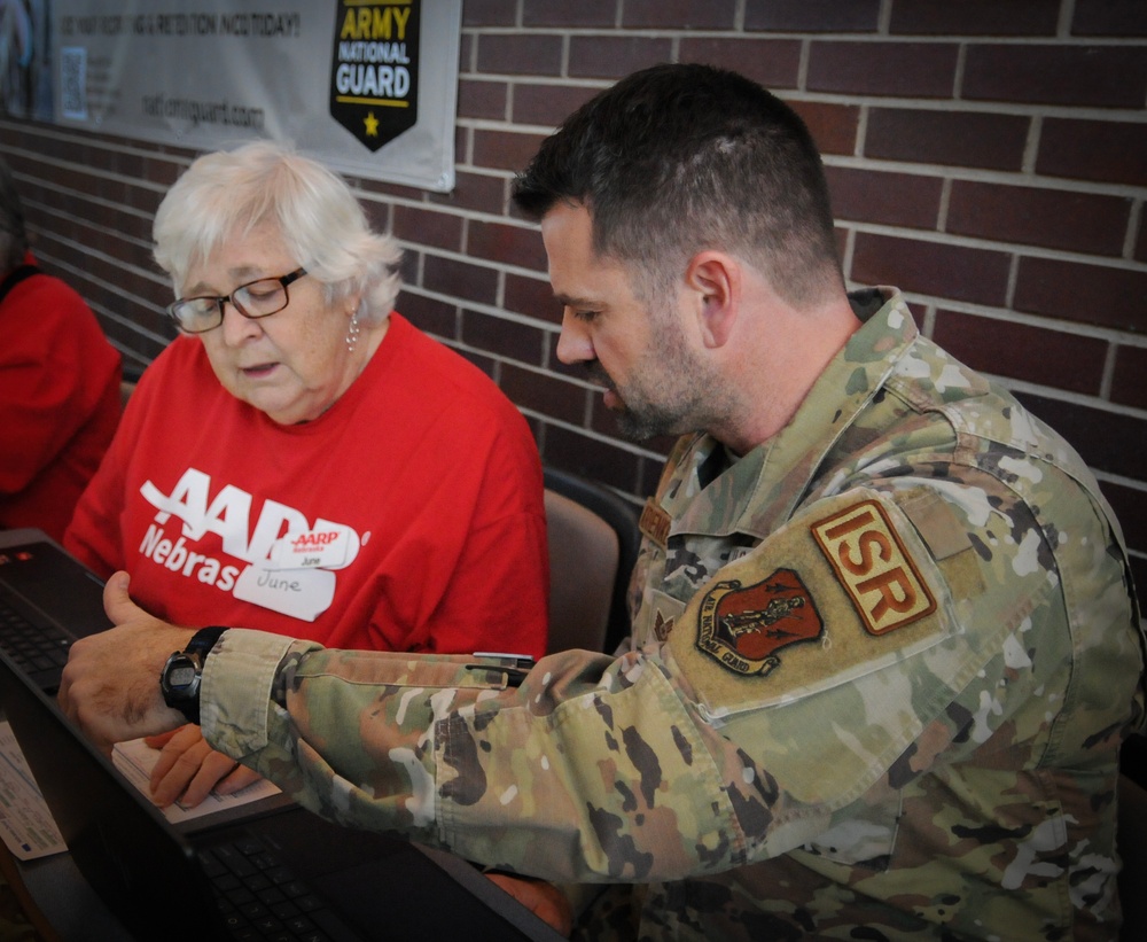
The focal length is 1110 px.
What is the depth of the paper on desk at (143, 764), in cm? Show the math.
Edge pixels: (115, 744), (273, 796)
Real size: about 17.8 cm
Apparent size = sqrt((273 - 115)^2 + (796 - 744)^2) = 166 px
Depth = focal length * real size / apparent size = 1110 * 17.8 / 166 = 119.0 cm
